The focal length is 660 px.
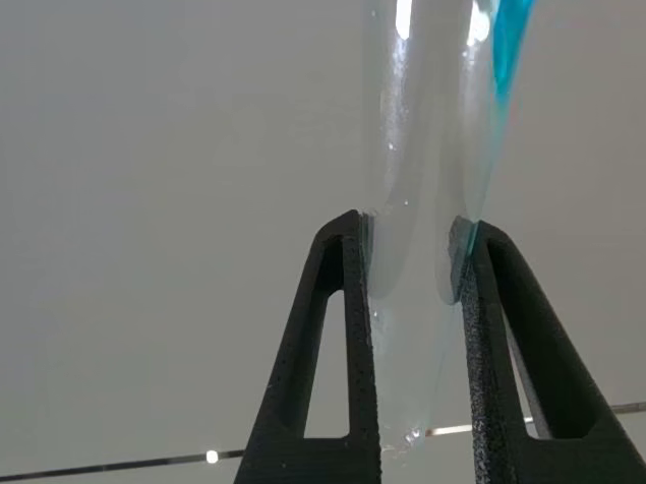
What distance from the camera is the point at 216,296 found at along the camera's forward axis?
1.446 ft

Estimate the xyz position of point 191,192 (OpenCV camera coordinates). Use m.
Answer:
(-0.089, -0.034, 0.455)

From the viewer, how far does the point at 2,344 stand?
0.468m

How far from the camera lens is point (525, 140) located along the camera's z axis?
0.415 metres

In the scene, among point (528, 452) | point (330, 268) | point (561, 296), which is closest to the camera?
point (528, 452)

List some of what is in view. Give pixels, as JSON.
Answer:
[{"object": "glass", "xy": [427, 154]}]

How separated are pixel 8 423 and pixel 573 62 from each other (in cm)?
45.0

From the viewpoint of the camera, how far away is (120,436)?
0.440m

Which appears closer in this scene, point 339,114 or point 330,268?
point 330,268

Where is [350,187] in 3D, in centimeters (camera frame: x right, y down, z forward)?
(1.9, -3.6, 43.3)

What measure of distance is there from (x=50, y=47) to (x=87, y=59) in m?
0.033

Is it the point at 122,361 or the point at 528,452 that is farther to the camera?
the point at 122,361

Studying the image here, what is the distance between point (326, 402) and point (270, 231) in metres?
0.119

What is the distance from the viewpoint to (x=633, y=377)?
14.73 inches

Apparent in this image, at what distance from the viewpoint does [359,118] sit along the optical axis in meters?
0.438

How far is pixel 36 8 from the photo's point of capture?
19.80 inches

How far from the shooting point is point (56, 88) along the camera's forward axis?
48.9 cm

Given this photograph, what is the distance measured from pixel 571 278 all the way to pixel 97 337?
31.5cm
